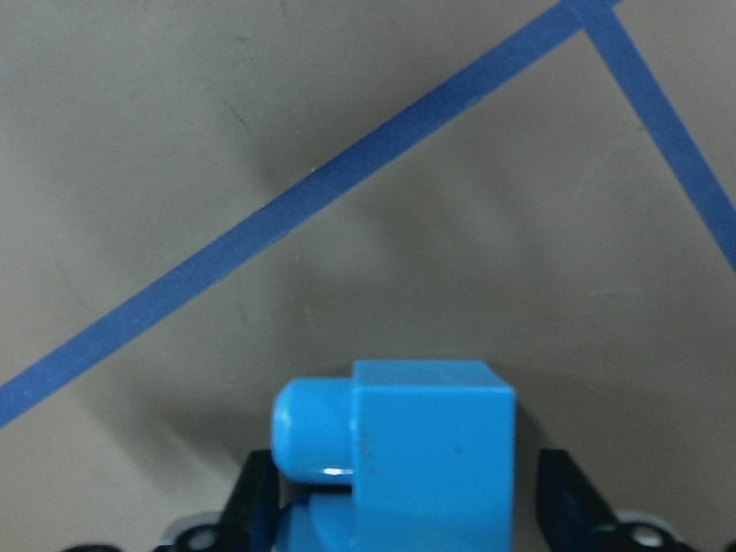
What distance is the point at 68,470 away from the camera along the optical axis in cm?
15.3

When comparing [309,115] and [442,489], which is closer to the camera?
[442,489]

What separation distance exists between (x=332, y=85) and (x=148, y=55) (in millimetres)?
51

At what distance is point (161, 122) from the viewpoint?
0.149m

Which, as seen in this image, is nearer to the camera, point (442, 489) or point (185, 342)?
point (442, 489)

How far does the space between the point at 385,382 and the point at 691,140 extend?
11.4 cm

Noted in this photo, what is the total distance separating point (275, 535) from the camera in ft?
0.465

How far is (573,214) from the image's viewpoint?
0.507ft

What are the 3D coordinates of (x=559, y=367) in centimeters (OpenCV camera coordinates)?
(5.5, 2.6, 15.7)

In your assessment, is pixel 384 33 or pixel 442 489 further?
pixel 384 33

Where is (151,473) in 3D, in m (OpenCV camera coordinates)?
(-0.064, 0.056, 0.154)

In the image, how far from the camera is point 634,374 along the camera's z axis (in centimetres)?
15.8

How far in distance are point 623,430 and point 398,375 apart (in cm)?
7.6

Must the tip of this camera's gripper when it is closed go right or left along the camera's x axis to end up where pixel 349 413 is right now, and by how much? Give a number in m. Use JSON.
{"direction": "left", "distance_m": 0.018}

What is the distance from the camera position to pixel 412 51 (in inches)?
5.90

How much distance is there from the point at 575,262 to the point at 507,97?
5.2 cm

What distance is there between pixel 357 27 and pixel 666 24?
0.089 m

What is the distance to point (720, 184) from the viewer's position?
15.6 cm

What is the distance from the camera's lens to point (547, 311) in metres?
0.156

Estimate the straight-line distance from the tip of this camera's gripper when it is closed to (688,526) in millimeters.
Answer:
86

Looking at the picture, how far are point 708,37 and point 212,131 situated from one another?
14.5 centimetres

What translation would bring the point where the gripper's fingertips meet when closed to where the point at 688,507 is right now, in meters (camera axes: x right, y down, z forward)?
(0.084, 0.012, 0.001)

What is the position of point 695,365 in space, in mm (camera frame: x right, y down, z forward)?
(96, 26, 158)

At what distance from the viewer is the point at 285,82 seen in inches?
5.87
